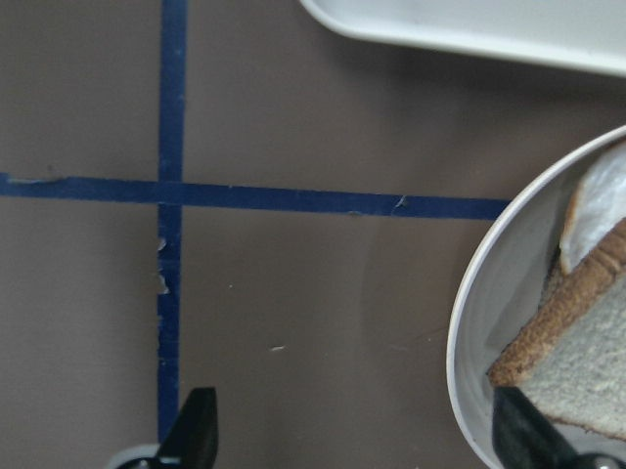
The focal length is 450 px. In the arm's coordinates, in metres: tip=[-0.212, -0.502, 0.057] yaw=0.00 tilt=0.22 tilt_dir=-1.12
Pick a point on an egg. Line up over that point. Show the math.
Egg: at (599, 199)
Spot straight below the gripper: (330, 322)
Offset right in the picture ≈ 0.106 m
Offset up in the picture ≈ 0.062 m
Picture right, in the arm's axes = (cos(yaw), sin(yaw)) = (cos(0.00), sin(0.00)) = (1.000, 0.000)
Picture up, in the arm's axes = (-sin(yaw), cos(yaw)) = (0.000, 1.000)
Move = offset right × picture right + offset up × picture up = 0.106 × (1.000, 0.000) + 0.062 × (0.000, 1.000) = (0.106, 0.062) m
Goal = tip + move = (-0.212, -0.502) + (0.106, 0.062) = (-0.106, -0.440) m
Length of the move = √(0.106² + 0.062²) = 0.123 m
Lined up already (within 0.02 m)? 0.123 ≥ 0.02, so no
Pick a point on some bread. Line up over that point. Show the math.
Bread: at (565, 359)
Spot straight below the gripper: (330, 322)
Offset right in the picture ≈ 0.096 m
Offset up in the picture ≈ -0.004 m
Picture right, in the arm's axes = (cos(yaw), sin(yaw)) = (cos(0.00), sin(0.00)) = (1.000, 0.000)
Picture up, in the arm's axes = (-sin(yaw), cos(yaw)) = (0.000, 1.000)
Move = offset right × picture right + offset up × picture up = 0.096 × (1.000, 0.000) + (-0.004) × (0.000, 1.000) = (0.096, -0.004) m
Goal = tip + move = (-0.212, -0.502) + (0.096, -0.004) = (-0.116, -0.506) m
Length of the move = √(0.096² + (-0.004)²) = 0.096 m
Lined up already (within 0.02 m)? 0.096 ≥ 0.02, so no
